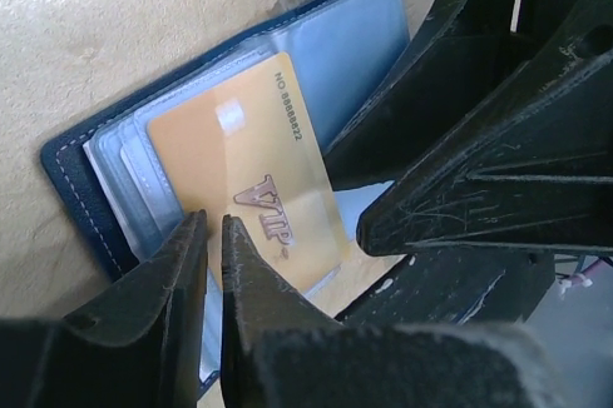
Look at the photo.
Tell me if the navy card holder at (80, 168) is on the right or left side of the gripper as shown in the photo.
=> left
Is the navy card holder at (80, 168) on the right-hand or left-hand side of the protruding gold card at (245, 178) in this picture?
=> left
